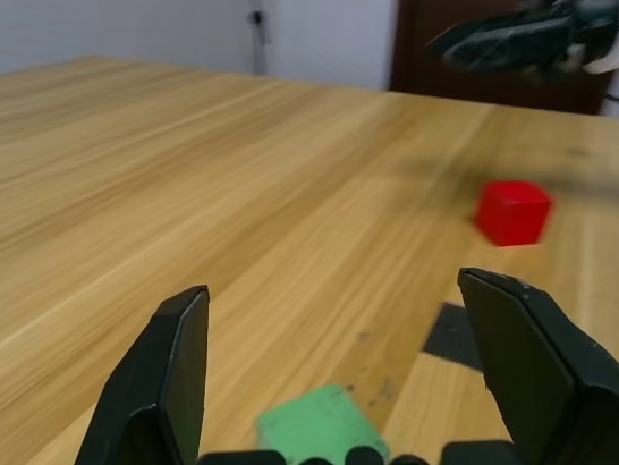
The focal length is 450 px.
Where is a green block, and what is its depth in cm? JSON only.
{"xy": [319, 427], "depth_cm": 21.2}
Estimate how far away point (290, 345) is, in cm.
25.9
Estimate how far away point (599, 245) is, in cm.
35.8
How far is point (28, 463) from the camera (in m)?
0.193
